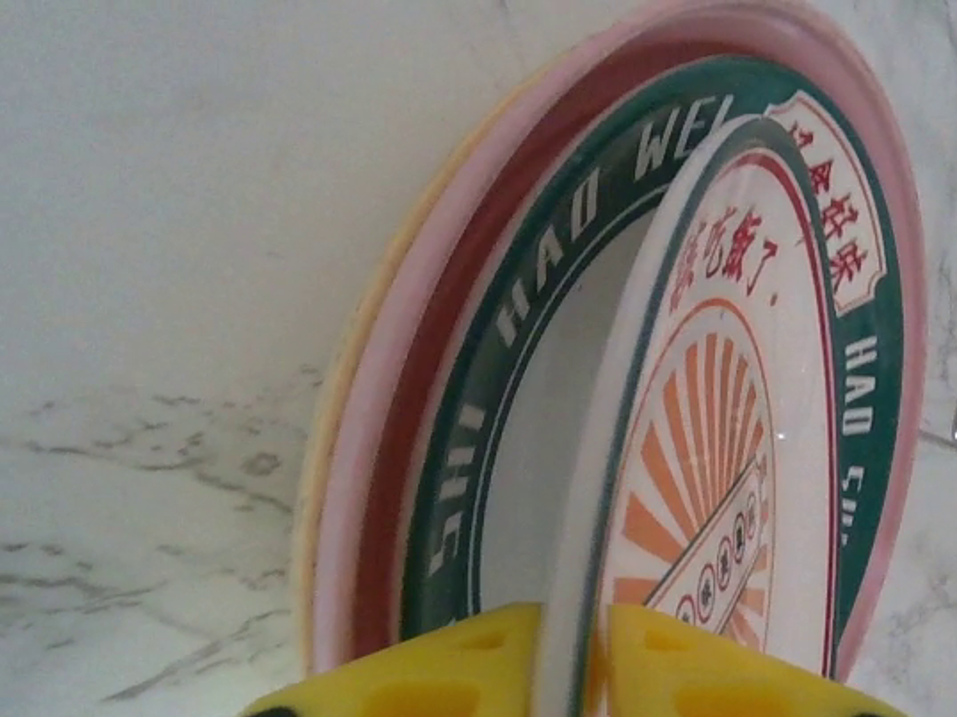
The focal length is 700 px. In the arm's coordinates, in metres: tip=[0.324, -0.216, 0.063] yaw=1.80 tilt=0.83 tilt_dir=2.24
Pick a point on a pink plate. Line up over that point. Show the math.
Pink plate: pixel (899, 232)
Spot straight below the gripper: (481, 592)
Gap right in the picture ~ 0.137 m
Gap up in the picture ~ 0.062 m
Picture right, in the arm's axes = (cos(yaw), sin(yaw)) = (cos(1.80), sin(1.80)) = (-0.227, 0.974)
Picture up, in the arm's axes = (-sin(yaw), cos(yaw)) = (-0.974, -0.227)
Move = gap right * picture right + gap up * picture up = 0.137 * (-0.227, 0.974) + 0.062 * (-0.974, -0.227) = (-0.091, 0.119) m
New position = tip + move = (0.324, -0.216) + (-0.091, 0.119) = (0.233, -0.097) m
Distance to move = sqrt((-0.091)**2 + 0.119**2) = 0.150 m
Lined up before moving (within 0.02 m)? 0.150 >= 0.02, so no
